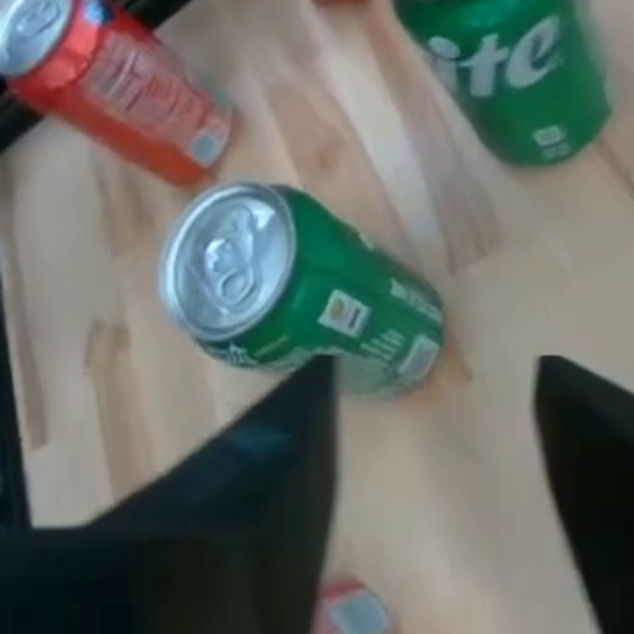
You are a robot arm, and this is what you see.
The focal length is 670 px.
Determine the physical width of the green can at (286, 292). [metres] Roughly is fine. I'd say 0.06 metres.
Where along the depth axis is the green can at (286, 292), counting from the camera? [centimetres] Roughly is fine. 21 centimetres.
